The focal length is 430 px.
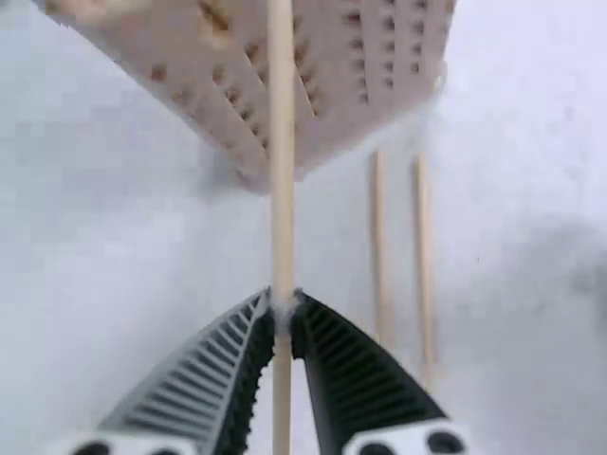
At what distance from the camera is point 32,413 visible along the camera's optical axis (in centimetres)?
28.1

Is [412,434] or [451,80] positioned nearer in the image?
[412,434]

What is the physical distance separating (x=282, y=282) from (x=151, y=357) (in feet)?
0.581

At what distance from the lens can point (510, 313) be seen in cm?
22.7

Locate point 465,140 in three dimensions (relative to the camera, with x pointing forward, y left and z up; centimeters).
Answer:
(24.6, -9.2, 5.1)

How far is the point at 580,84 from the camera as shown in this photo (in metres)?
0.237

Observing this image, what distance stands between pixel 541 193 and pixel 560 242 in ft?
0.091

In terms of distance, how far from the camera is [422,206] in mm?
238

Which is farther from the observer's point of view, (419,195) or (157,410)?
(419,195)

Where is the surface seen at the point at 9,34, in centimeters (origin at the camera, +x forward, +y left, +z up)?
(30.8, 21.3, 14.1)

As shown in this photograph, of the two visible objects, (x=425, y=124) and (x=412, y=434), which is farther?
(x=425, y=124)

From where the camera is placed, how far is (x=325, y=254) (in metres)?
0.243

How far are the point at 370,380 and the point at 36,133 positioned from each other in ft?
0.996

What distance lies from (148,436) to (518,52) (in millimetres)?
264

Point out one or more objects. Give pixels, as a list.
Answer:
- basket wall [322, 66]

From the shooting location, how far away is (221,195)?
0.262m

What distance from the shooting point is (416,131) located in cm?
25.0

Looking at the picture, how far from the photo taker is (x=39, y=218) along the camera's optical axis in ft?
0.962
